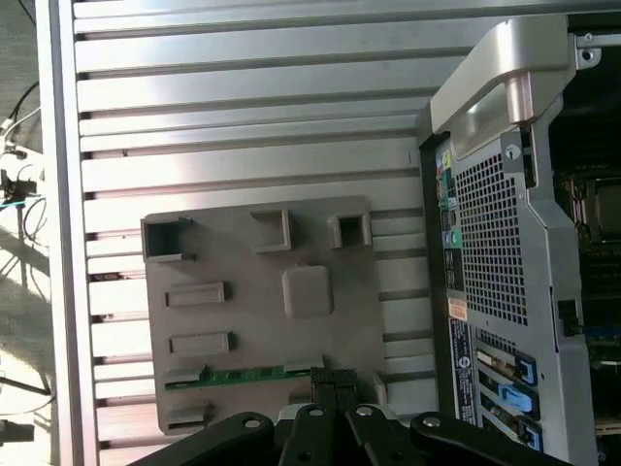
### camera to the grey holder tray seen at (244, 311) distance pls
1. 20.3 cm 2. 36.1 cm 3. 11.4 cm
2. 36.1 cm

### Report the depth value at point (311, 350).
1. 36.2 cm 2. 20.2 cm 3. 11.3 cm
1. 36.2 cm

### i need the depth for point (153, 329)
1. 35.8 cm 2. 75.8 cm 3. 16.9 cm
1. 35.8 cm

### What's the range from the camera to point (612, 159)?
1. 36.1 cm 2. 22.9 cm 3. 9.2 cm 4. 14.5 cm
1. 36.1 cm

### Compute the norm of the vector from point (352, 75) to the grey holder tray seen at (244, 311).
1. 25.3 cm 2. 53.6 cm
1. 25.3 cm

